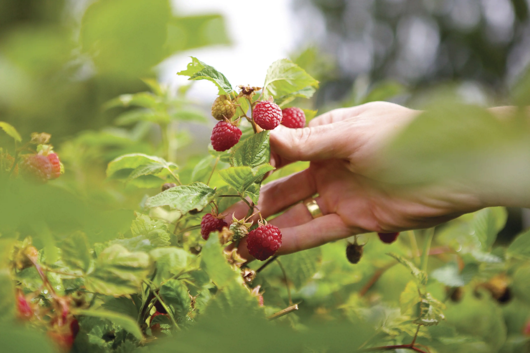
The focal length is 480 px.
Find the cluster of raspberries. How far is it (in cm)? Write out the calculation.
Position in the image: (259, 116)
Edges: (213, 127), (302, 112)
Apparent size = sqrt((302 - 213)^2 + (127 - 112)^2) = 90 px
Real size ≈ 5.3 cm
Distance = focal length * real size / apparent size = 480 * 5.3 / 90 = 28.3 cm
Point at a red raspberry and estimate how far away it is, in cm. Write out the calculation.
Position in the image: (264, 241)
Edges: (250, 254), (277, 227)
Apparent size = sqrt((277 - 250)^2 + (254 - 227)^2) = 38 px
Real size ≈ 2.2 cm
Distance = focal length * real size / apparent size = 480 * 2.2 / 38 = 27.8 cm
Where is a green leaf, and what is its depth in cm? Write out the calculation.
Position in the image: (183, 198)
Edges: (145, 202), (214, 193)
Apparent size = sqrt((214 - 145)^2 + (202 - 193)^2) = 70 px
Real size ≈ 3.8 cm
Distance = focal length * real size / apparent size = 480 * 3.8 / 70 = 26.1 cm
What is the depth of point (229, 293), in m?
0.216
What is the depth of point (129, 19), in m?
0.133
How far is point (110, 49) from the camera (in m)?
0.135
